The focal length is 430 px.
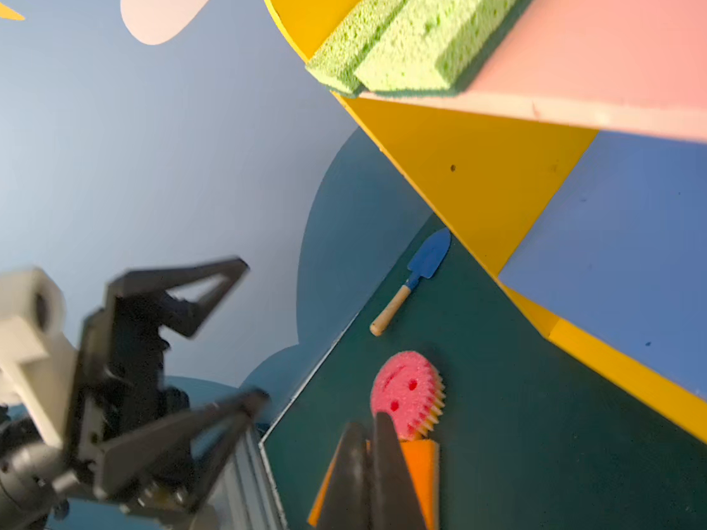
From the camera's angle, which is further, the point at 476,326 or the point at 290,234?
the point at 290,234

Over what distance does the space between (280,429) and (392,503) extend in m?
0.768

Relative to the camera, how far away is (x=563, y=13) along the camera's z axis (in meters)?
0.159

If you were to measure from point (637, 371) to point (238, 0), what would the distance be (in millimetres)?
677

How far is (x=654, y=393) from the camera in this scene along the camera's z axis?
0.435 meters

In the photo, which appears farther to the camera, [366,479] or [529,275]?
[529,275]

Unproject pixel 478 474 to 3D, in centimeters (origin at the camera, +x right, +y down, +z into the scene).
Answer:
(14.4, 21.7, 52.7)

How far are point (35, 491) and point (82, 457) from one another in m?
0.044

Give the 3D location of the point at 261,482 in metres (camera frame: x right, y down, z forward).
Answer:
(-0.148, 0.322, 0.762)

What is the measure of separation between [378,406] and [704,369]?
39.6 cm

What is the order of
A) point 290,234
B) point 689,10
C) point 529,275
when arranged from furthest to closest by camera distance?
point 290,234, point 529,275, point 689,10

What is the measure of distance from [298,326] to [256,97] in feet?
1.342

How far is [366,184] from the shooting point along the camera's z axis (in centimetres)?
79.3

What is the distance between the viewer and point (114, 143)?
1.988 ft

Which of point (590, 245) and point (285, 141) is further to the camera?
point (285, 141)

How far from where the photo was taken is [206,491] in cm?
25.2

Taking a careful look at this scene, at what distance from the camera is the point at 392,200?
82.7cm

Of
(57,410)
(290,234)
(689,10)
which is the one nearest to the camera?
(689,10)

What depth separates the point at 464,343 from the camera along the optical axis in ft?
2.038

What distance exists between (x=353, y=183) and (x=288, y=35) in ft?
1.646

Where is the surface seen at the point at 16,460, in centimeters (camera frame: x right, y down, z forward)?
(-17.9, 9.5, 25.0)

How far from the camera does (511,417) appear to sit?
1.737 ft

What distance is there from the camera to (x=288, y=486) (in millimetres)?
721
